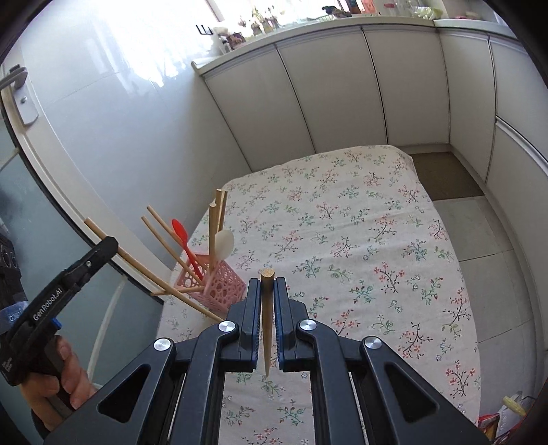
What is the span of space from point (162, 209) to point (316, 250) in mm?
508

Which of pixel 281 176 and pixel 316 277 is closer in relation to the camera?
pixel 316 277

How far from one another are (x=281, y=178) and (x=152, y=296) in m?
0.482

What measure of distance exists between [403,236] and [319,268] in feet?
0.575

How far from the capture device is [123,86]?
44.3 cm

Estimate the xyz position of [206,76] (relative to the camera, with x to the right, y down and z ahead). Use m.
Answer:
(-0.309, -0.780, 0.817)

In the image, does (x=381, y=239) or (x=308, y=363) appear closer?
(x=308, y=363)

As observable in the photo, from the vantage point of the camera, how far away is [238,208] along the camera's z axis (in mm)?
595

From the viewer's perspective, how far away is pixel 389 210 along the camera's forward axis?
38.8 cm

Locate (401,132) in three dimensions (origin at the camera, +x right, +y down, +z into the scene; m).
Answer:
(0.688, -0.506, 0.832)

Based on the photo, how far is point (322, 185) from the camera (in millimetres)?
521

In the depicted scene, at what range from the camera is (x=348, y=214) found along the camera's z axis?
1.401 ft

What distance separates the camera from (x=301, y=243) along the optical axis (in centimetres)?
42.8

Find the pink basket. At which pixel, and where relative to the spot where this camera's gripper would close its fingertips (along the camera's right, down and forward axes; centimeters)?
(219,288), offset (-8.2, 5.8, 20.7)

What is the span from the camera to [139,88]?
50.7 centimetres

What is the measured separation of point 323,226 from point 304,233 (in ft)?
0.140

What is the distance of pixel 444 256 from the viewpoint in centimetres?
26.6

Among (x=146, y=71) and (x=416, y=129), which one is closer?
(x=146, y=71)
